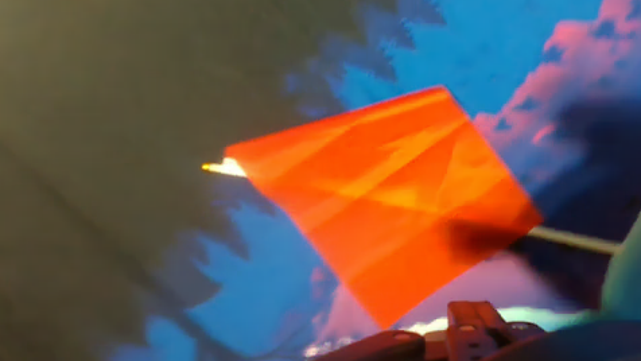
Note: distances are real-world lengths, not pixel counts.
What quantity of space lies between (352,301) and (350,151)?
0.110m

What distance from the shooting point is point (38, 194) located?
0.476 meters

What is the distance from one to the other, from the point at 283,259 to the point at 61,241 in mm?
171

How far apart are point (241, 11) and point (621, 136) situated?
27.0cm

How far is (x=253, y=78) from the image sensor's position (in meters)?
0.431

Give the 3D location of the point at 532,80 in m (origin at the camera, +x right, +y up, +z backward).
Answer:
(0.141, 0.067, -0.395)

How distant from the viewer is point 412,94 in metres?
0.411

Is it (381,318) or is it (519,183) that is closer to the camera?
(519,183)

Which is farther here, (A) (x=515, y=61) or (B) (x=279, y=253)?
(B) (x=279, y=253)

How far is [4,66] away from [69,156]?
79 mm

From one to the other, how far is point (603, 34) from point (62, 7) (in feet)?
1.216

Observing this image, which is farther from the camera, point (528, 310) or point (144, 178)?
point (144, 178)

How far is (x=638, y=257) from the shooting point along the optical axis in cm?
40.4

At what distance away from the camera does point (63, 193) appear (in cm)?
47.3

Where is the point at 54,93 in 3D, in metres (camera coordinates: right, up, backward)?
(-0.192, 0.063, -0.460)

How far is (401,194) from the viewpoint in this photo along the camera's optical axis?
42.5 cm

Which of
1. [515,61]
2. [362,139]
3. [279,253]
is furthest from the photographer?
[279,253]

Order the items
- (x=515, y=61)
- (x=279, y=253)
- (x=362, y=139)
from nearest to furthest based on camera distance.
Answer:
(x=515, y=61) < (x=362, y=139) < (x=279, y=253)

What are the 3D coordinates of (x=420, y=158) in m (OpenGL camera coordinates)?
(0.070, 0.015, -0.418)

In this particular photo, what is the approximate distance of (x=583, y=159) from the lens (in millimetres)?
399

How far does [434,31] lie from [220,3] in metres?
0.148

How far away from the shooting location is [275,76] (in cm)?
42.8

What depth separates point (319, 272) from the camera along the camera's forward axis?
0.447 metres
